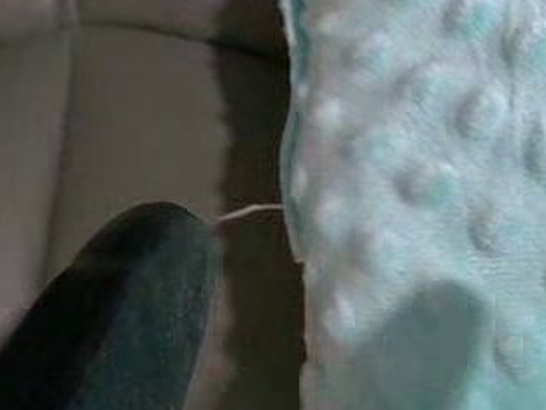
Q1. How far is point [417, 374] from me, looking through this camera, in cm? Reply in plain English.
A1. Approximately 16.0 centimeters.

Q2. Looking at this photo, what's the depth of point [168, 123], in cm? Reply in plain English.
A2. 29.6 centimeters, roughly.

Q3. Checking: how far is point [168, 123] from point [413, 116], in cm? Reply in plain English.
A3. I get 14.7 centimeters.

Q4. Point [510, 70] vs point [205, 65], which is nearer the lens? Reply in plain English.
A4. Point [510, 70], by the look of it.

